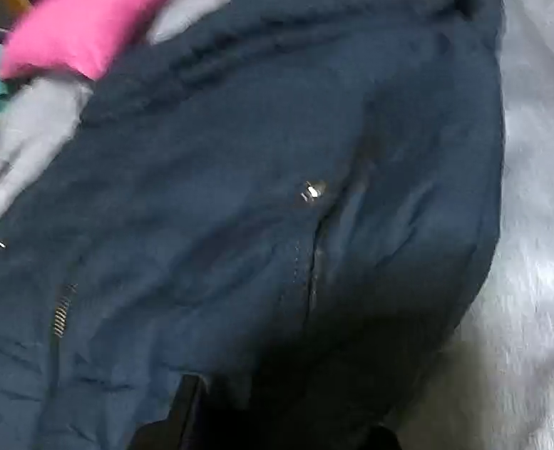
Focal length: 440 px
depth from camera for the spot at pixel [153, 147] -> 31.8 cm
How far is the spot at pixel [385, 121] from the spot at pixel [304, 128]? -> 4.6 cm
Estimate depth: the spot at pixel [304, 128]. -> 23.1 cm
